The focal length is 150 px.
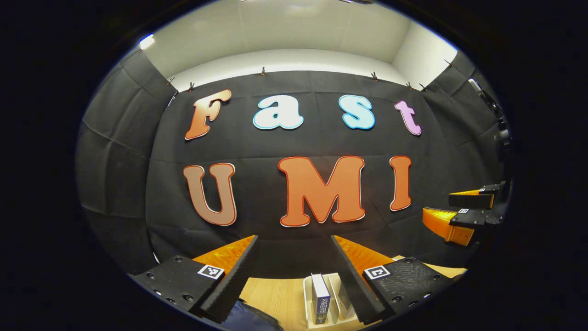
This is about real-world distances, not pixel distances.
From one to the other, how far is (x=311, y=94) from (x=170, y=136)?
0.828 m

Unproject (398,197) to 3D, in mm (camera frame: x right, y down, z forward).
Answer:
(519, 160, 562)

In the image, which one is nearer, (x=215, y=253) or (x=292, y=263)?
(x=215, y=253)

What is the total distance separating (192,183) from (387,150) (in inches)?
37.60

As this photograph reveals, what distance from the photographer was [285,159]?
0.580 m

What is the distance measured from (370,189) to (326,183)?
205 millimetres

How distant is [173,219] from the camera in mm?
540

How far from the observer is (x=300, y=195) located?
56.3cm

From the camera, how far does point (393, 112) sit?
0.618 meters

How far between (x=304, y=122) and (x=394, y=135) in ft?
1.561

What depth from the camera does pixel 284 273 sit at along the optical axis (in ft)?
1.793

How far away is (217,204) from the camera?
56.8 cm

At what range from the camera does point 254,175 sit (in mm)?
580

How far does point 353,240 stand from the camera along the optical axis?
549 millimetres

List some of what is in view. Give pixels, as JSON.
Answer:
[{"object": "upright books", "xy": [320, 299]}]

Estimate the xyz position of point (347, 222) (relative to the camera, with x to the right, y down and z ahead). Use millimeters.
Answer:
(236, 259, 558)
